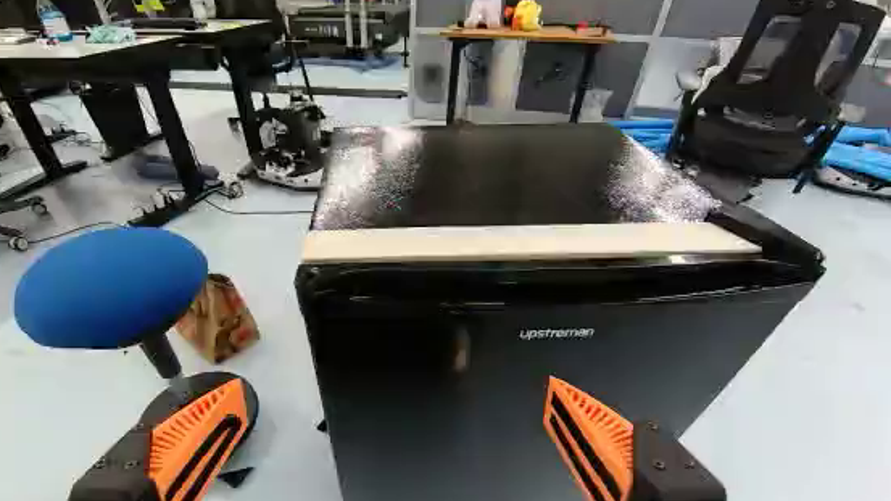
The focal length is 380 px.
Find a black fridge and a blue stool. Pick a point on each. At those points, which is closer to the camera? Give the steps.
Black fridge: at (480, 263), depth ≈ 32.9 cm
Blue stool: at (108, 289), depth ≈ 62.0 cm
Comparison: 32.9 < 62.0
Answer: black fridge
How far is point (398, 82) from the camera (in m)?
4.282
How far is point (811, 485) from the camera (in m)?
0.924
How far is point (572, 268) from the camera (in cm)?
32.4
